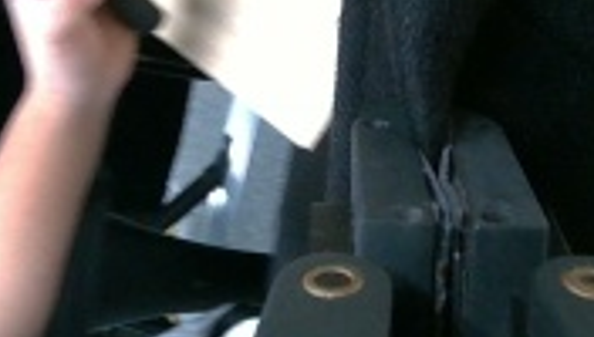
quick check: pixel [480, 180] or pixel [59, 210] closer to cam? Pixel [480, 180]
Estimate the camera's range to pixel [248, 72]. About 48.0 centimetres
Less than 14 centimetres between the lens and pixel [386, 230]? Yes
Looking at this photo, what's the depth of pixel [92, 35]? About 43.4 centimetres
